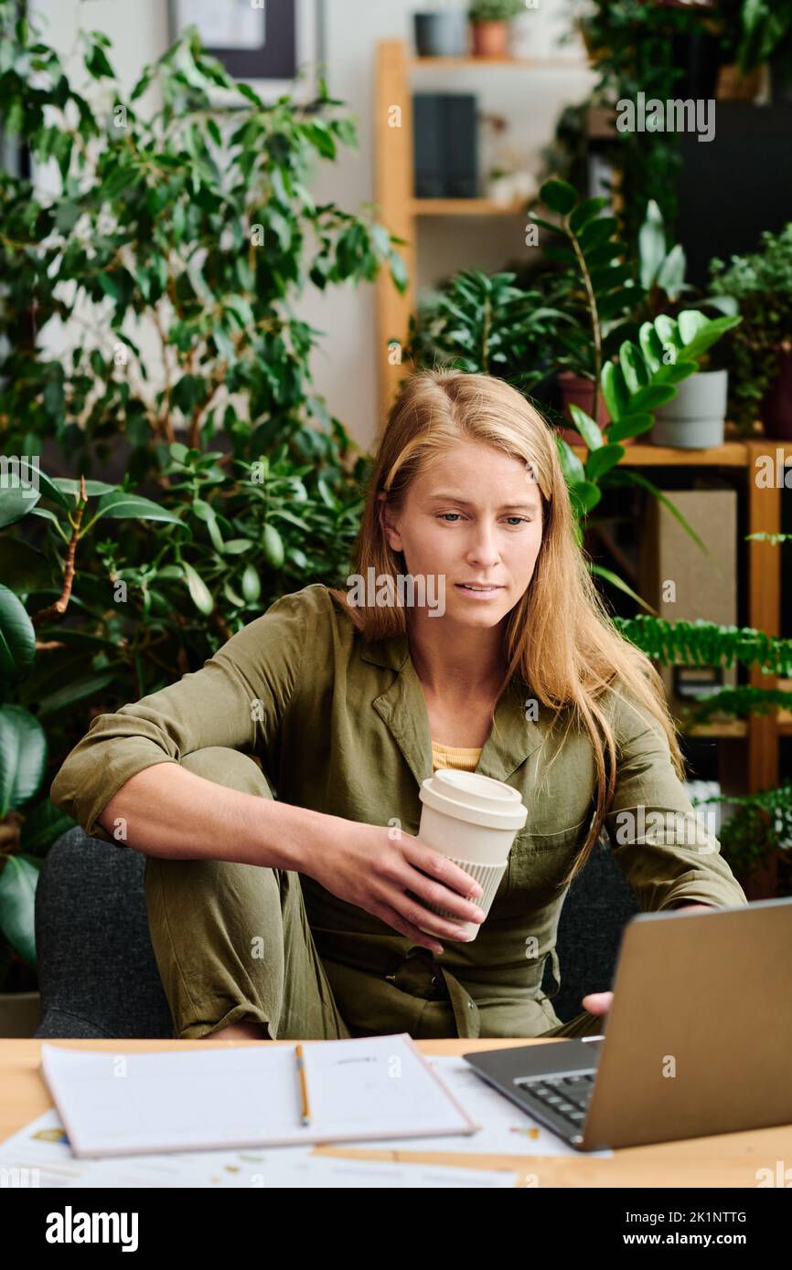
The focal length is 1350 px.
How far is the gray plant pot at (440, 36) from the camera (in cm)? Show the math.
Edge pixels: (413, 33), (467, 33)
Physical span ≈ 16.8 cm
Apparent span = 467 − 413 = 54 px
Depth = focal length × physical span ÷ apparent span = 1350 × 16.8 ÷ 54 = 420.0 cm
